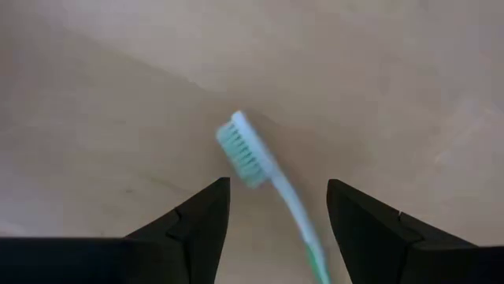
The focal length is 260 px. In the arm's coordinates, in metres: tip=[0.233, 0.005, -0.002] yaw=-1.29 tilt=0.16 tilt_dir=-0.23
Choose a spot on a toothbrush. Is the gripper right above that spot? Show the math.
Toothbrush: pixel (247, 152)
Where the gripper would land: (274, 181)
Offset right in the image ≈ -0.013 m
Offset up in the image ≈ 0.014 m
Image right, in the arm's axes = (cos(yaw), sin(yaw)) = (cos(-1.29), sin(-1.29)) = (0.277, -0.961)
Image up, in the arm's axes = (-sin(yaw), cos(yaw)) = (0.961, 0.277)
Move = offset right × image right + offset up × image up = -0.013 × (0.277, -0.961) + 0.014 × (0.961, 0.277) = (0.010, 0.016) m
Target = tip + move = (0.233, 0.005) + (0.010, 0.016) = (0.243, 0.021) m
Distance to move = √(0.010² + 0.016²) = 0.019 m
Lined up (within 0.02 m)? 0.019 < 0.02, so yes
